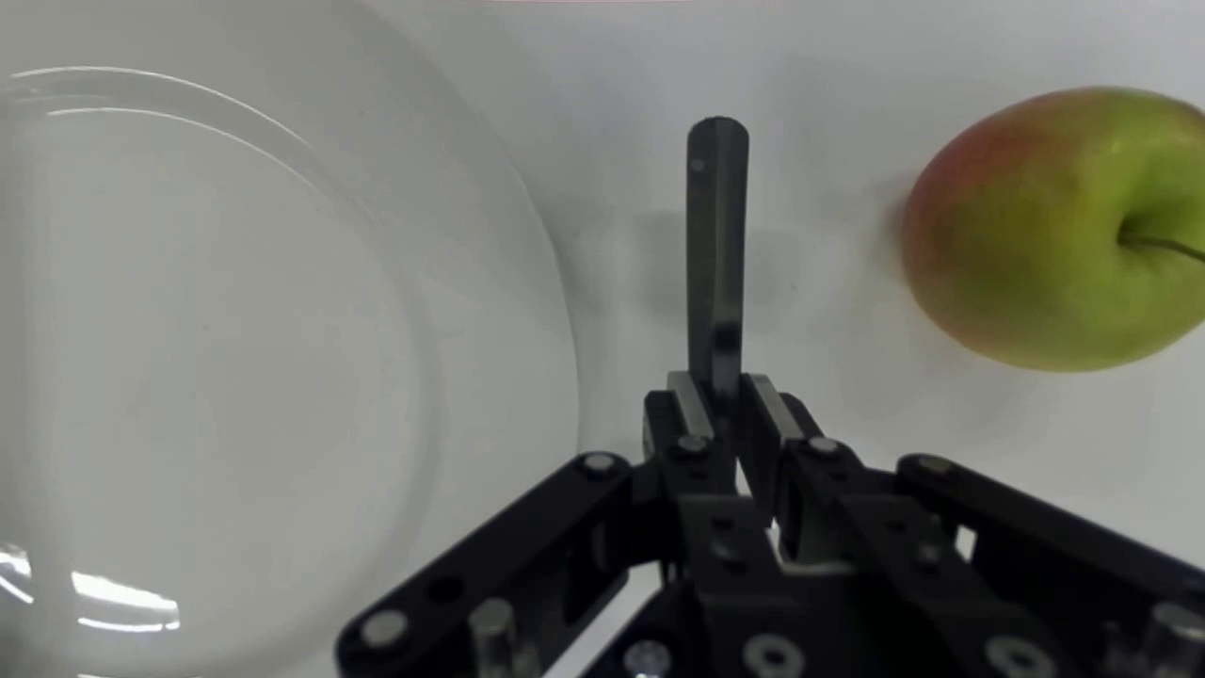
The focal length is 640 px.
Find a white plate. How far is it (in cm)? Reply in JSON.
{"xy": [504, 310], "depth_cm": 17.8}
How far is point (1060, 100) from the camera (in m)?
0.147
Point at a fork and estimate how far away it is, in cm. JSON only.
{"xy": [718, 225], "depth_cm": 15.9}
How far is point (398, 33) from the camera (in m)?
0.171
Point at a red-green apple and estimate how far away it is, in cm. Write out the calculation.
Position in the image: (1046, 235)
Edge pixels: (1053, 93), (1053, 371)
Span in pixels = 371 - 93 = 278 px
Real span ≈ 6.5 cm
Distance from the camera = focal length × real span / span in pixels = 640 × 6.5 / 278 = 15.0 cm
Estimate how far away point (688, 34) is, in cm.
19.2
